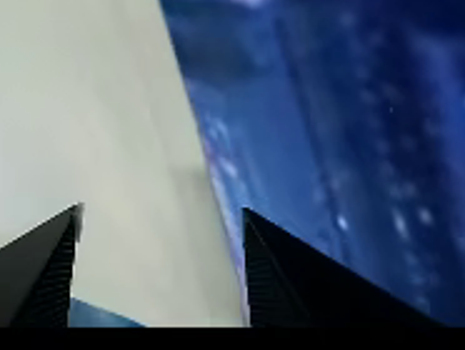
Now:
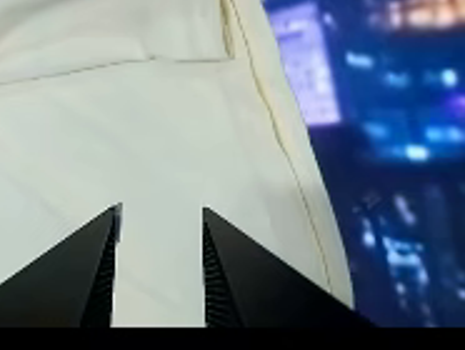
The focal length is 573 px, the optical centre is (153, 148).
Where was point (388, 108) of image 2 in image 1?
out of view
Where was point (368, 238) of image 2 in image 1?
moved
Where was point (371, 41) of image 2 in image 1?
out of view
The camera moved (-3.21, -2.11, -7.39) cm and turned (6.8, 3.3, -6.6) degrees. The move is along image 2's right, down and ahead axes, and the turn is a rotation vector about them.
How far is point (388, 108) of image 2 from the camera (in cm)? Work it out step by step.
In image 1: out of view, so can't triangulate
Depth: about 23.7 cm
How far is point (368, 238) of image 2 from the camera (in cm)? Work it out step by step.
In image 1: it moved, so can't triangulate
Depth: about 25.4 cm
